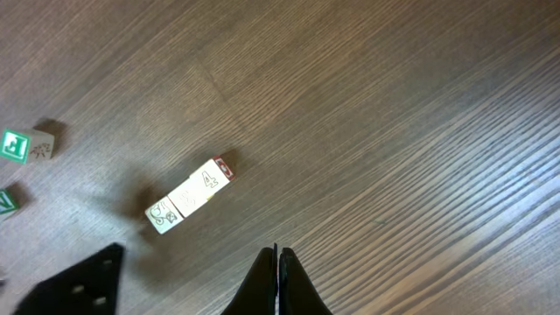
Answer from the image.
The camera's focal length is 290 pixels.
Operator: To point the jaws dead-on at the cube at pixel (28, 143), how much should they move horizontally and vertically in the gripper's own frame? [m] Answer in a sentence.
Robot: Aligning the claw with the cube at pixel (28, 143) in gripper coordinates takes 0.255 m to the left and 0.036 m down.
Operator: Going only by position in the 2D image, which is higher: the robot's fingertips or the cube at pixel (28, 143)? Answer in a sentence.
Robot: The cube at pixel (28, 143) is higher in the 2D image.
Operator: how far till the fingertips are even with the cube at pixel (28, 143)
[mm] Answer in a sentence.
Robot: For the fingertips to be even with the cube at pixel (28, 143), the arm must advance 192 mm.
